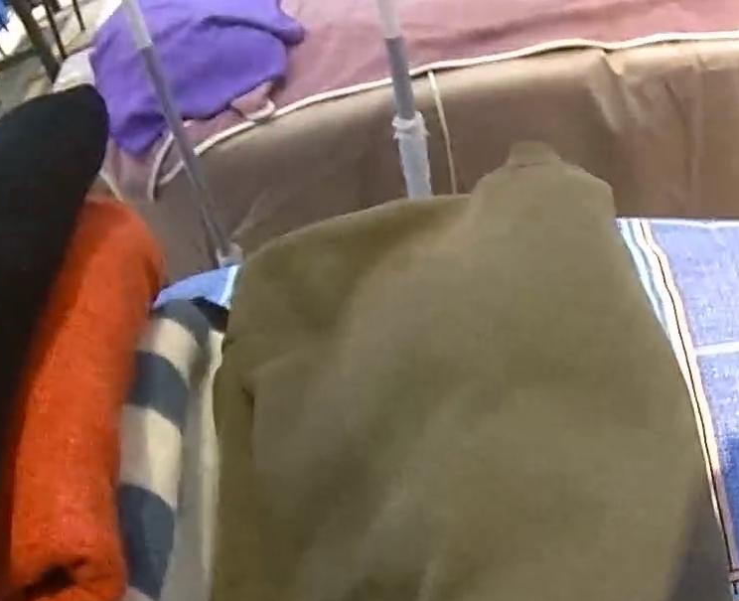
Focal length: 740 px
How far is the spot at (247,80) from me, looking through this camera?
~88.0 centimeters.
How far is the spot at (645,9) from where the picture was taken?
~88.4 centimeters.
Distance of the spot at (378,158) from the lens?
~87.8 centimeters.
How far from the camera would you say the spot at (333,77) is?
~89.1 centimeters.
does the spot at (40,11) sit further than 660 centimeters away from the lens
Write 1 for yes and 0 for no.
0
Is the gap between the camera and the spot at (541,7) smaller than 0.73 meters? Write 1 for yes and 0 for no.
0
